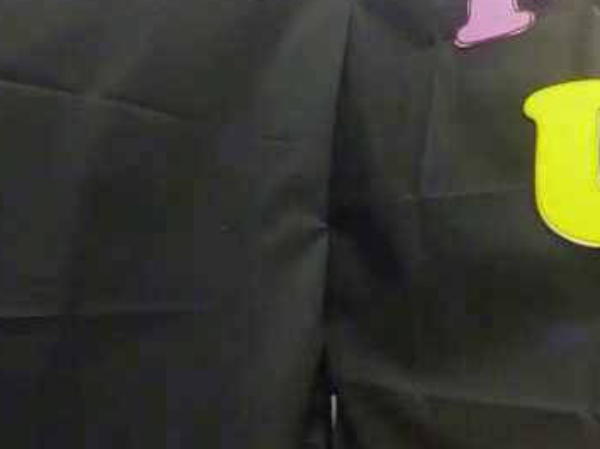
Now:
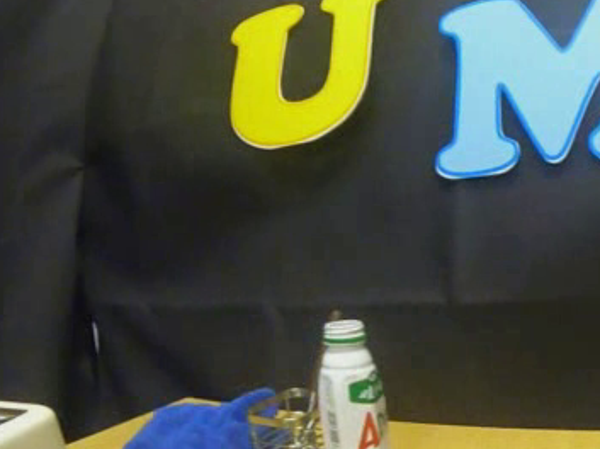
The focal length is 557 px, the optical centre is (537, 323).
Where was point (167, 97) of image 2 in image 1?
[443, 167]
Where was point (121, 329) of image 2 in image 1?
[373, 407]
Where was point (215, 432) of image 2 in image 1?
out of view
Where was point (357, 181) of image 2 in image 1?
out of view
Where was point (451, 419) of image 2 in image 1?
out of view
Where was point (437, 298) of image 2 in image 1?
out of view
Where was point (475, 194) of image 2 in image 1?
out of view
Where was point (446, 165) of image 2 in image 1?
out of view
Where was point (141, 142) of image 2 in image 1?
[411, 213]
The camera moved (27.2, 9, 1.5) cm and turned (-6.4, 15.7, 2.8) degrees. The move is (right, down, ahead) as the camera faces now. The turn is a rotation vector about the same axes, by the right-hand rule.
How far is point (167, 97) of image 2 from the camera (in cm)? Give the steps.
Same point in image 1: (443, 167)
Lens distortion: too large to triangulate
Estimated depth ≈ 78.4 cm
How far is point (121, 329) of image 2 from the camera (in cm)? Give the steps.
Same point in image 1: (373, 407)
Lens distortion: too large to triangulate
Estimated depth ≈ 87.4 cm
